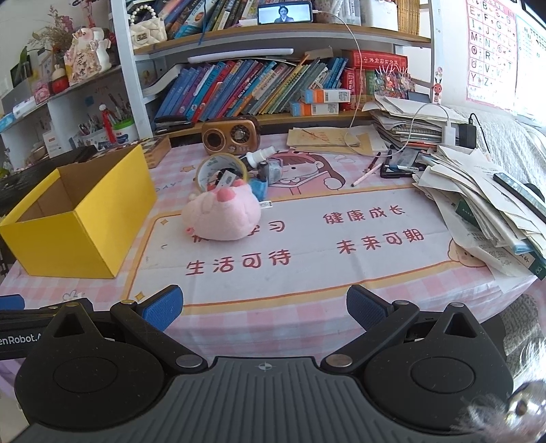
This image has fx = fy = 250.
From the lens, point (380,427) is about 0.03 m away.
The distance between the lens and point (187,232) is 0.38 m.
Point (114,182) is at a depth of 0.33 m.
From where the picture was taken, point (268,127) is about 0.72 m away.
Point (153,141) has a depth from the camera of 0.64 m.
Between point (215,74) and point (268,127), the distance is 0.24 m.
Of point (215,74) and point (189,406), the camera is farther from point (215,74).
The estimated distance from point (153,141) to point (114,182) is 0.37 m.
